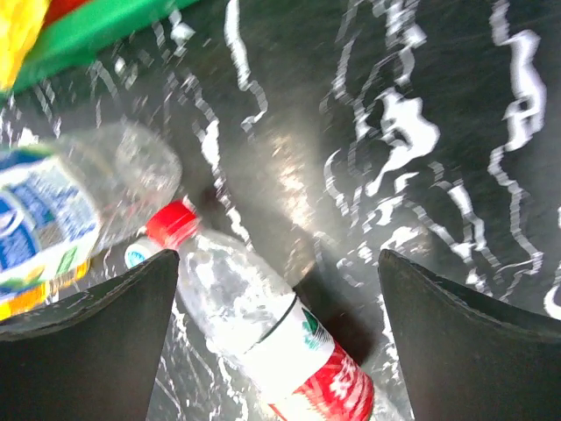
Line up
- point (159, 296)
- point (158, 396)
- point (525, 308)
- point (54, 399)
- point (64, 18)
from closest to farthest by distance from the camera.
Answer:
point (54, 399), point (159, 296), point (64, 18), point (525, 308), point (158, 396)

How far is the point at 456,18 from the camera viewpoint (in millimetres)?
158

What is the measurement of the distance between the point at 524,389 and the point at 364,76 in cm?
15.9

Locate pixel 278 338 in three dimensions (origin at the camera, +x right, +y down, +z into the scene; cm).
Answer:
(-0.3, 7.2, 20.0)

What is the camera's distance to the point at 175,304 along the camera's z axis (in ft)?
1.023

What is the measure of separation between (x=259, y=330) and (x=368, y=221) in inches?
3.65

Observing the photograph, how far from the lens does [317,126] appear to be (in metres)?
0.201

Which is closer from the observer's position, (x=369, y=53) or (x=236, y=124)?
(x=369, y=53)

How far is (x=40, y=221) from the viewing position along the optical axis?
155mm

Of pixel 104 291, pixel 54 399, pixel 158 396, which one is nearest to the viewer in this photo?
pixel 54 399

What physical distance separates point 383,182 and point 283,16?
0.352ft

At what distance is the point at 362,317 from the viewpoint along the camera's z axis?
0.241 metres

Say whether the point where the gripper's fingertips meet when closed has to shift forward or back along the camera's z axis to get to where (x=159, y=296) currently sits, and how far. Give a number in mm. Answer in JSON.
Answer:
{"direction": "back", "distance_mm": 25}

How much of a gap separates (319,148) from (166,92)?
0.112 metres

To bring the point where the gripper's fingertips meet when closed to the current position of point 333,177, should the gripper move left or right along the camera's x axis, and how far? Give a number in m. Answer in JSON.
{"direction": "right", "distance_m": 0.032}

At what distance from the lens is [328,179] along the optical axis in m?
0.211

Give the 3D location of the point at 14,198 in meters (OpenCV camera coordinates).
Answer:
(-0.117, -0.007, 0.148)

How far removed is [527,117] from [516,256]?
2.94 inches

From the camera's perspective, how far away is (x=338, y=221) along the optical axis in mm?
219

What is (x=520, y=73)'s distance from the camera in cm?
15.6

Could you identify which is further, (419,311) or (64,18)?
(64,18)

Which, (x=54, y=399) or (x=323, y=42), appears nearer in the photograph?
(x=54, y=399)

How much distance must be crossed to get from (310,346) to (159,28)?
21.8 centimetres

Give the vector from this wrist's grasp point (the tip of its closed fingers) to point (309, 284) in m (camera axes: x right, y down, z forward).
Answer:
(0.020, 0.031, 0.097)

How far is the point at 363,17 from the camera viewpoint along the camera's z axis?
0.171m

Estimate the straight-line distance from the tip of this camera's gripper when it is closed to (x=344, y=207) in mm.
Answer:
80

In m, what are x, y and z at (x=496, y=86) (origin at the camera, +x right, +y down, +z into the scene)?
(0.101, -0.061, 0.162)
